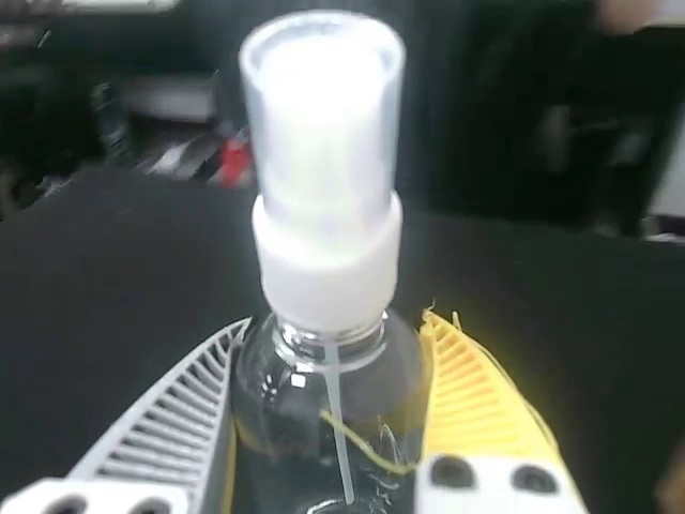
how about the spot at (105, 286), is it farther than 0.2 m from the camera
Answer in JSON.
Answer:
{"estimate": true}
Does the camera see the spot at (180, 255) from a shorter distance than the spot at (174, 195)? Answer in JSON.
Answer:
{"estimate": true}
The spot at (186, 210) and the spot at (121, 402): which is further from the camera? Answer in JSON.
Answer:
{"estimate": "spot at (186, 210)"}
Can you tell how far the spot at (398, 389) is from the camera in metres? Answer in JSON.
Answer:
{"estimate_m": 0.101}
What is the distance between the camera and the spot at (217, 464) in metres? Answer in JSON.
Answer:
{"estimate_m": 0.089}
